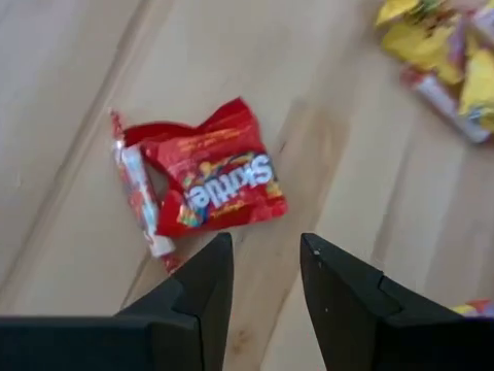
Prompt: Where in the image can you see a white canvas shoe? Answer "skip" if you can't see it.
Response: skip

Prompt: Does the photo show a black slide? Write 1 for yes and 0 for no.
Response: 0

